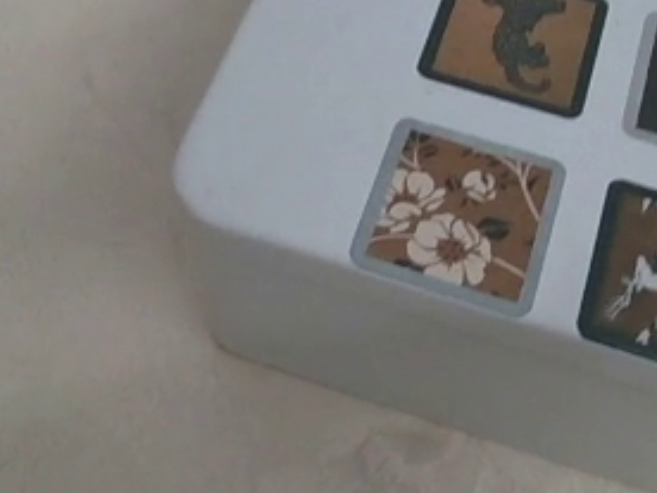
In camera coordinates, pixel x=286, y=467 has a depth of 25.8 cm.
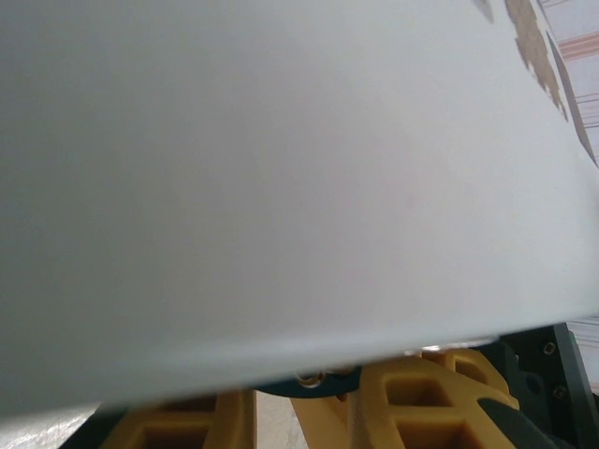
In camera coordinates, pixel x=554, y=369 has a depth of 12.4 cm.
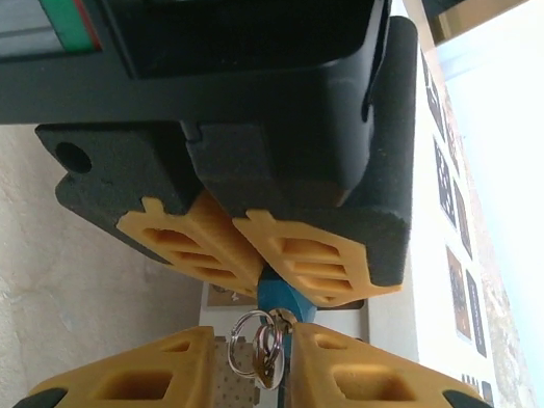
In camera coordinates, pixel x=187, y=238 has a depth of 7.9 cm.
